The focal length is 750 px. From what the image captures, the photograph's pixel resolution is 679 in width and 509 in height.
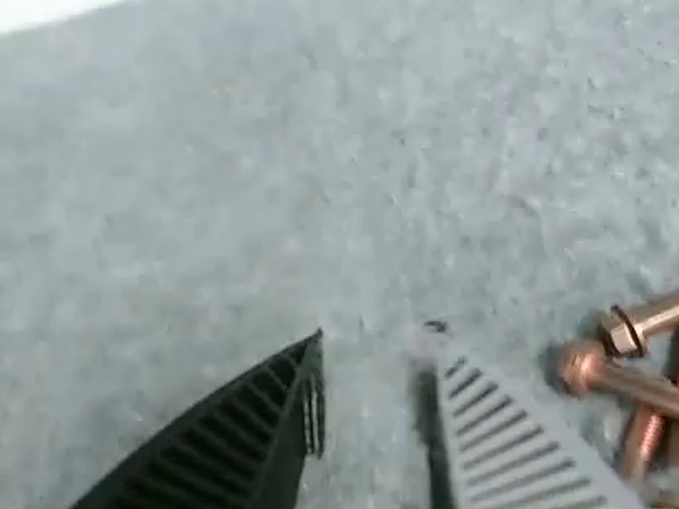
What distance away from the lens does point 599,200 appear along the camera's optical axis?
291 millimetres

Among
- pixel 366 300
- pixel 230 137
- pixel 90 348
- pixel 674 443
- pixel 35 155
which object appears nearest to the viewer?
pixel 674 443

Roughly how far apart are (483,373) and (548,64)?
0.266 m

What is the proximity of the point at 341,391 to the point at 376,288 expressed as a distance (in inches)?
1.80

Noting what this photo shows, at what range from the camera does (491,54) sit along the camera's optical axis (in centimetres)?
36.2

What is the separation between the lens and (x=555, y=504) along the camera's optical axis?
8.7 cm

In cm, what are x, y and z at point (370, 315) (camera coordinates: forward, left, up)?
(29.9, -1.2, -2.4)

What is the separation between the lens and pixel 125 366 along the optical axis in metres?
0.329

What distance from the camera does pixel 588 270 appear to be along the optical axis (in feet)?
0.905

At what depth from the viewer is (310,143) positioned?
0.371m

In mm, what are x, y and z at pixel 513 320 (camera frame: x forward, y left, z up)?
(275, -64, -24)

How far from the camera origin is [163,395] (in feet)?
1.028

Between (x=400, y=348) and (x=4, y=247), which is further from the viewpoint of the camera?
(x=4, y=247)

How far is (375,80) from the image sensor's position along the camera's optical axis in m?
0.381

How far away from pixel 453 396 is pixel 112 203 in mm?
324

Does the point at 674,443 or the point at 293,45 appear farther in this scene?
the point at 293,45

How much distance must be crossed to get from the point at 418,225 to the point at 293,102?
0.119m

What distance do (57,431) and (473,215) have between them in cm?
19.7

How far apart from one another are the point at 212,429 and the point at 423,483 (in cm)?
16.1

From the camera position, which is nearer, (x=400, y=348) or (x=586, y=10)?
(x=400, y=348)

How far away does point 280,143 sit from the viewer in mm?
379

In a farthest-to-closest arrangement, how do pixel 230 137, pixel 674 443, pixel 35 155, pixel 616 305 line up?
pixel 35 155
pixel 230 137
pixel 616 305
pixel 674 443

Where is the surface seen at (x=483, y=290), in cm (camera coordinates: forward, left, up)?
(28.7, -5.5, -1.4)
